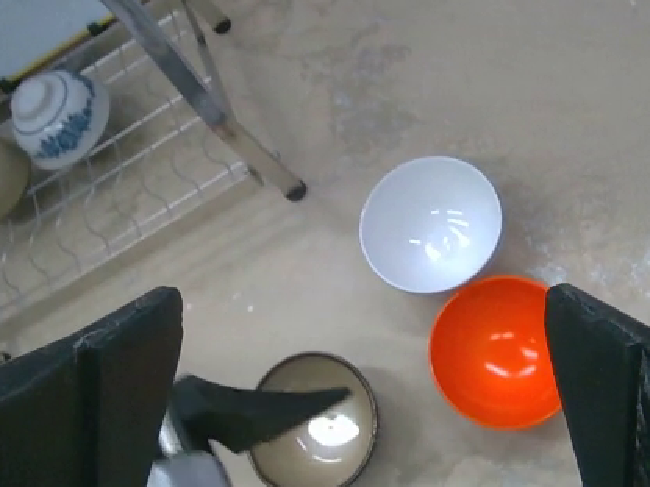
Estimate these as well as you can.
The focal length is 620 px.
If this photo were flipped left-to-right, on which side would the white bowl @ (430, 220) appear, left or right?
Left
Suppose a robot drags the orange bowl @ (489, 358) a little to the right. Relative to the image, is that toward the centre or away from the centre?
Away from the centre
